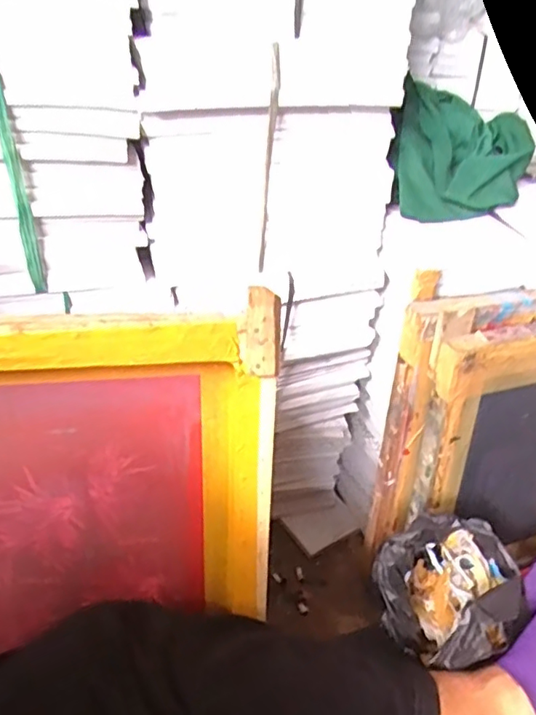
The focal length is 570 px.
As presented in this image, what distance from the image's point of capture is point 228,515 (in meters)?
0.54

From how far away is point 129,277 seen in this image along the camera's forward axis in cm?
67.7

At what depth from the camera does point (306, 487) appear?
93.0cm

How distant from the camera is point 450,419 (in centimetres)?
67.3

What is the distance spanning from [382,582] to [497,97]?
726 mm

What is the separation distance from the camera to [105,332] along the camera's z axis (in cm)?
46.3

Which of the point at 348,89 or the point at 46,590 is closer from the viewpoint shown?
the point at 46,590

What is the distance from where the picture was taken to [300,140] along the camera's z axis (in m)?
0.64

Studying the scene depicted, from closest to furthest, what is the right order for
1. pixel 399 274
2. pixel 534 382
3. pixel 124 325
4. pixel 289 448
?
pixel 124 325 < pixel 534 382 < pixel 399 274 < pixel 289 448

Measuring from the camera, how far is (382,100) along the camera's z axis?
62.7cm

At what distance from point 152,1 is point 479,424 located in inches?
22.67

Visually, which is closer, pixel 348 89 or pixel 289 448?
pixel 348 89

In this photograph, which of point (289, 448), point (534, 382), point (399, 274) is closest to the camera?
point (534, 382)

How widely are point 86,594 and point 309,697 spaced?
0.24 m

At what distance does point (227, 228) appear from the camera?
0.67 meters

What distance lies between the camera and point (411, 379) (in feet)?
2.25

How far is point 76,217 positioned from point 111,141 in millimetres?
86

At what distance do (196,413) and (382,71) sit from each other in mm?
414

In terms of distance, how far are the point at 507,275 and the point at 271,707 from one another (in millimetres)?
583

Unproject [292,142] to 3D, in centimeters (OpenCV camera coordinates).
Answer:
(2.8, -23.7, 63.9)

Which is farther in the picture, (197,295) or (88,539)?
(197,295)

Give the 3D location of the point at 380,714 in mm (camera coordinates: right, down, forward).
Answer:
(107, 342, 533)

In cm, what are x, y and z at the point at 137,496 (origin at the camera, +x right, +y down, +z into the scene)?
(-12.7, 13.6, 55.6)
